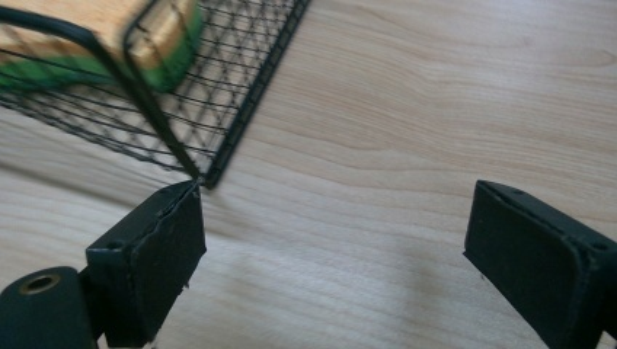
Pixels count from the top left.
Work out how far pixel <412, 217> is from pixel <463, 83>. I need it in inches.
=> approx. 3.1 inches
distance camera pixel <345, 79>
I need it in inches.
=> approx. 6.4 inches
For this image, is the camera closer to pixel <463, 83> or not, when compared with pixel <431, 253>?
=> no
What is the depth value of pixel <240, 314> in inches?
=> approx. 4.4 inches
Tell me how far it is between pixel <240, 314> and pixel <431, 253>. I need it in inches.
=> approx. 2.9 inches
